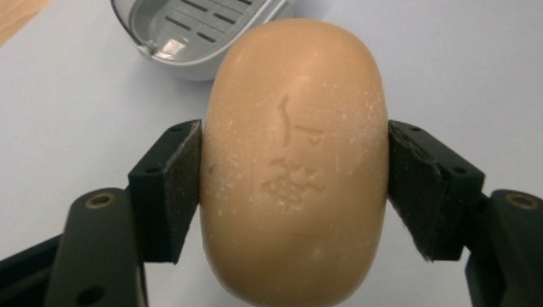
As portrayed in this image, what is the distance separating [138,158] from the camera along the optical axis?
20.7 cm

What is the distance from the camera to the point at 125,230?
0.207 feet

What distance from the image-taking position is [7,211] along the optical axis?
0.662 feet

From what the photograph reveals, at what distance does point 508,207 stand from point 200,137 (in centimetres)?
8.6

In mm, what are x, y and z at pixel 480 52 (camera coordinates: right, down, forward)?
(149, -72, 215)

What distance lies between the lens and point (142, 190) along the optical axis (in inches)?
2.88

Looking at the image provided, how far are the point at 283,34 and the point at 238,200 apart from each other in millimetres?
55

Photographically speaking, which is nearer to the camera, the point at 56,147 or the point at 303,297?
the point at 303,297

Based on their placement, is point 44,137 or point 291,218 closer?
point 291,218

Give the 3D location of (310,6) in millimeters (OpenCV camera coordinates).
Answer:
(29, -111, 229)

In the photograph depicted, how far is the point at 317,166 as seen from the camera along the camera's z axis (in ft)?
0.276

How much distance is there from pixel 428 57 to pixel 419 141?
15.8 cm

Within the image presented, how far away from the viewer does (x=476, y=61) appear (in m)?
0.214

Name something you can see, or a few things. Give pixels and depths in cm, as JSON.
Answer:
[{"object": "slotted soap dish", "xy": [201, 17], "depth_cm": 18.0}, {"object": "oval soap", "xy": [294, 165], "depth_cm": 8.3}]

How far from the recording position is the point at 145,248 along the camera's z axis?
78 mm

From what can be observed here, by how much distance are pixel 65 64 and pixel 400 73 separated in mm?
245

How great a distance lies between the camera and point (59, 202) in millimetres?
202

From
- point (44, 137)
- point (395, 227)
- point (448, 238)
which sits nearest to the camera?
point (448, 238)
